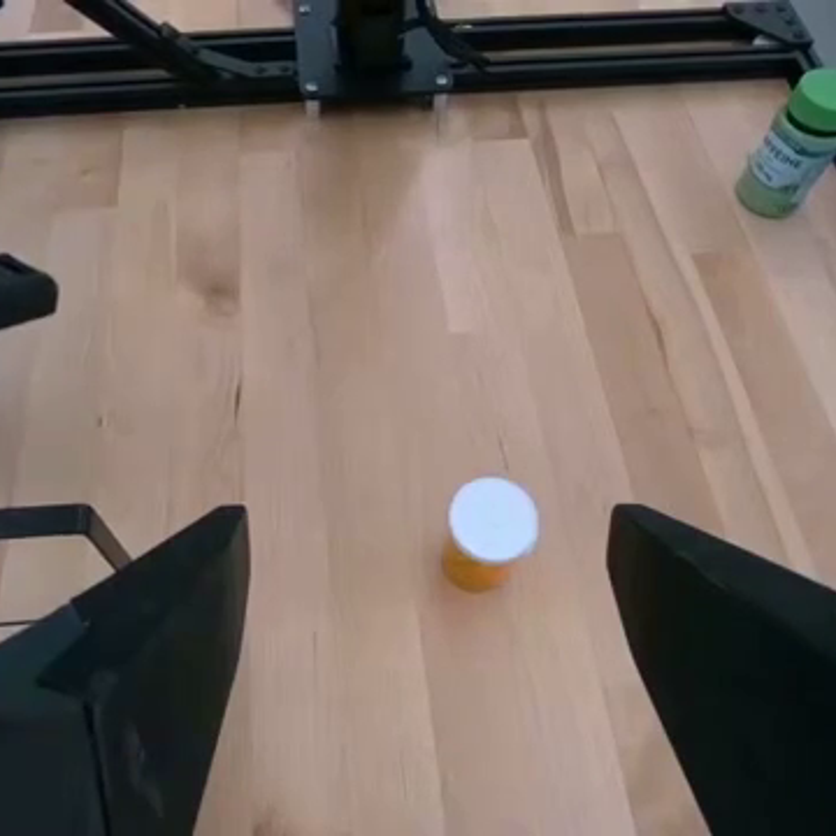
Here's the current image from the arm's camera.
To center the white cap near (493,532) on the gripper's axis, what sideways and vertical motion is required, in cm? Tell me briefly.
Shift 5.7 cm to the right and 13.1 cm down.

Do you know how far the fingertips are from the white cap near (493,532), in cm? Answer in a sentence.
The Euclidean distance from the gripper fingertips to the white cap near (493,532) is 27.2 cm.

